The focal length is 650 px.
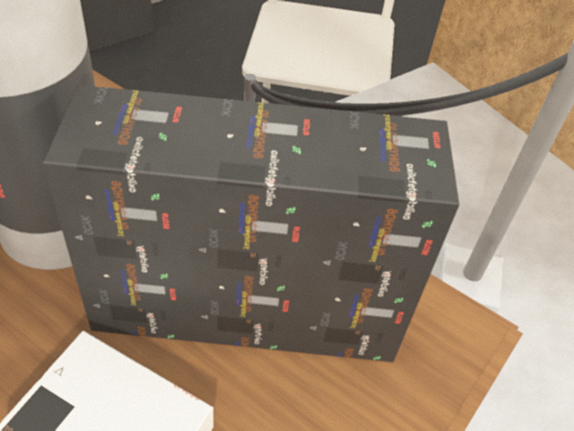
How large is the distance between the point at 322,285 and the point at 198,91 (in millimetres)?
2278

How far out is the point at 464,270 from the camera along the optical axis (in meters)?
0.841

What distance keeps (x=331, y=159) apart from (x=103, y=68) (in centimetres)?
246.8

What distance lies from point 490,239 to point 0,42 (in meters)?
0.607

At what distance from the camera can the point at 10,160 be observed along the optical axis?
0.375 m

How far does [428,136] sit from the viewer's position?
34.1 cm

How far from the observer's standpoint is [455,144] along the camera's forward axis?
40.55 inches

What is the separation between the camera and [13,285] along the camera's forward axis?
445 mm

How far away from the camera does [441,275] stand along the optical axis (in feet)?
2.771

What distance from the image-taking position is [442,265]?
86.2cm

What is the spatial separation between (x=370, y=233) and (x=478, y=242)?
0.500m

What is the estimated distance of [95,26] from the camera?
2.600 metres

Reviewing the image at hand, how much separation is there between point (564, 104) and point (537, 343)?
0.321 metres

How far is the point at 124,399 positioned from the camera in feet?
1.207

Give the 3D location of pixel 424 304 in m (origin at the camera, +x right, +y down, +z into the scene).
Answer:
(0.097, 0.063, 0.463)

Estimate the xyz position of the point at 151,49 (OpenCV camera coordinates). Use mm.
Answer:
(-571, -696, 2708)

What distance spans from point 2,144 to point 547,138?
510 millimetres

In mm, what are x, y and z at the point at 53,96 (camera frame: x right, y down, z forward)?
(-130, -66, 355)
